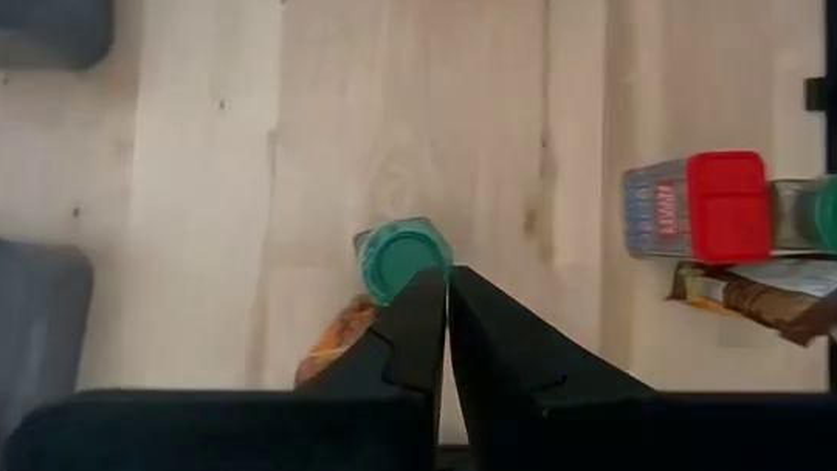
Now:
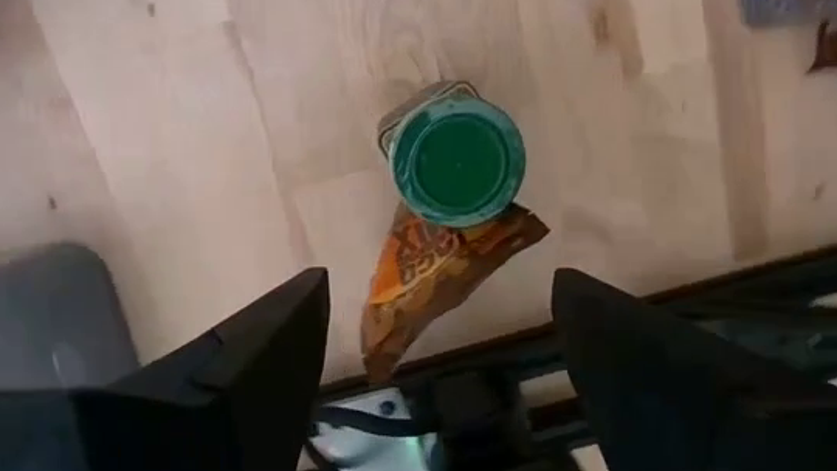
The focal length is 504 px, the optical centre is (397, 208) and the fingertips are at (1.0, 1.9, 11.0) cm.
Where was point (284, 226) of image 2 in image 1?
[252, 291]
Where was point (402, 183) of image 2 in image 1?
[365, 268]
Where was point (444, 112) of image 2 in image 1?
[408, 228]
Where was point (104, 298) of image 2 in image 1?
[82, 301]
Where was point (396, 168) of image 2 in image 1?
[363, 258]
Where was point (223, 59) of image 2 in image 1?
[258, 154]
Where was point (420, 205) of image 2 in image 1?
[374, 286]
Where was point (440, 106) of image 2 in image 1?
[407, 223]
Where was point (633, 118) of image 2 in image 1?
[540, 290]
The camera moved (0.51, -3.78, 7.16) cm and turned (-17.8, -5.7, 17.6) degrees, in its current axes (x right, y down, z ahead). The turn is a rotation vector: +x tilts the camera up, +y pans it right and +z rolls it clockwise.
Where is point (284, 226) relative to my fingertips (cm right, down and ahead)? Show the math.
Same point in image 1: (252, 291)
Lens distortion: small
Corrected for the turn = (252, 291) rotated by (17.8, 5.7, -17.6) degrees = (313, 167)
Shift in y = 167 - 226 = -59 px
Pixels from centre = 167 - 208 = -41 px
Depth = (focal length * move down - pixels from centre * move ahead) / shift = (504 * (-3.78) - (-41) * 7.16) / (-59) = (-1905.12 - (-293.56)) / (-59) = -1611.56 / (-59) = 27.3 cm
Right of the camera = (x - centre x) * depth / focal length = (284 - 397) * 27.3 / 504 = -6.1 cm
Down from the camera = (y - centre y) * depth / focal length = (226 - 208) * 27.3 / 504 = 1.0 cm
From the fingertips = (right, down, depth) - fingertips = (-6.1, 1.0, 27.3) - (1.0, 1.9, 11.0) = (-7.1, -0.9, 16.3) cm
Would the fingertips close on that exact spot? no
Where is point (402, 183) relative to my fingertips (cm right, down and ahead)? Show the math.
Same point in image 1: (365, 268)
Lens distortion: small
Corrected for the turn = (365, 268) rotated by (17.8, 5.7, -17.6) degrees = (410, 112)
Shift in y = 112 - 183 = -71 px
Pixels from centre = 112 - 208 = -96 px
Depth = (focal length * move down - pixels from centre * move ahead) / shift = (504 * (-3.78) - (-96) * 7.16) / (-71) = (-1905.12 - (-687.36)) / (-71) = -1217.76 / (-71) = 17.2 cm
Right of the camera = (x - centre x) * depth / focal length = (402 - 397) * 17.2 / 504 = 0.2 cm
Down from the camera = (y - centre y) * depth / focal length = (183 - 208) * 17.2 / 504 = -0.9 cm
From the fingertips = (right, down, depth) - fingertips = (0.2, -0.9, 17.2) - (1.0, 1.9, 11.0) = (-0.8, -2.8, 6.2) cm
Would the fingertips close on that exact spot? no
